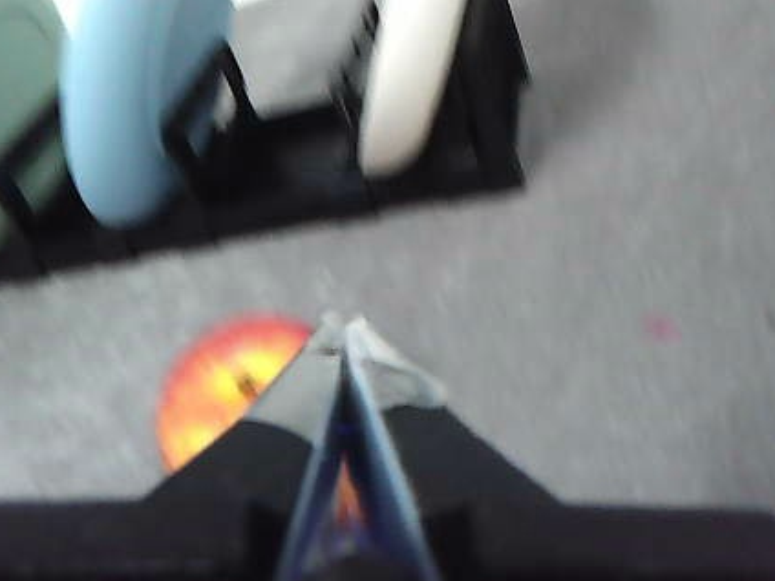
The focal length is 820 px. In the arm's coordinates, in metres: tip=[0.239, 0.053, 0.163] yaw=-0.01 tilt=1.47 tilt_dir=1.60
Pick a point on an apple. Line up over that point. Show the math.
Apple: at (216, 380)
Where the gripper would land: below the picture
Error right in the picture ~ -0.073 m
Error up in the picture ~ 0.109 m
Picture right, in the arm's axes = (cos(yaw), sin(yaw)) = (cos(-0.01), sin(-0.01)) = (1.000, -0.010)
Picture up, in the arm's axes = (-sin(yaw), cos(yaw)) = (0.010, 1.000)
Move = error right * picture right + error up * picture up = -0.073 * (1.000, -0.010) + 0.109 * (0.010, 1.000) = (-0.072, 0.110) m
New position = tip + move = (0.239, 0.053) + (-0.072, 0.110) = (0.167, 0.163) m
Distance to move = sqrt((-0.072)**2 + 0.110**2) = 0.131 m
Lined up to begin with (within 0.02 m)? 0.131 >= 0.02, so no
